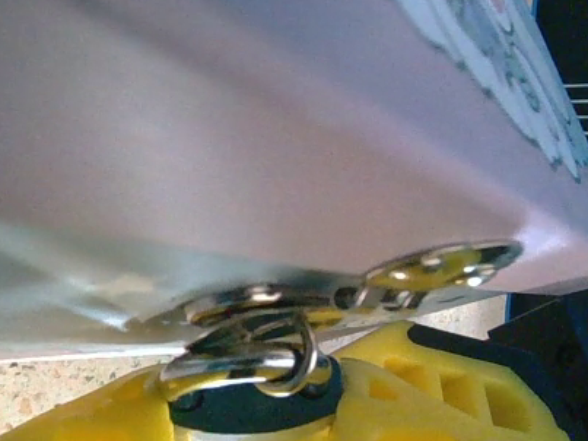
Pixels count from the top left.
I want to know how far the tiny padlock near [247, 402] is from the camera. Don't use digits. Eighty-one millimetres
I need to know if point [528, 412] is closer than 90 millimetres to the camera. Nope
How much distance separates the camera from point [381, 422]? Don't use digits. Seventy-four millimetres
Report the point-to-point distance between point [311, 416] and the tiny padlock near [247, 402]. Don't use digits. Nine millimetres
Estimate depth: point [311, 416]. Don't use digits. Eighty-two millimetres
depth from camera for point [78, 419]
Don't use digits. Seventy-one millimetres
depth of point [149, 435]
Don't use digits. Sixty-nine millimetres
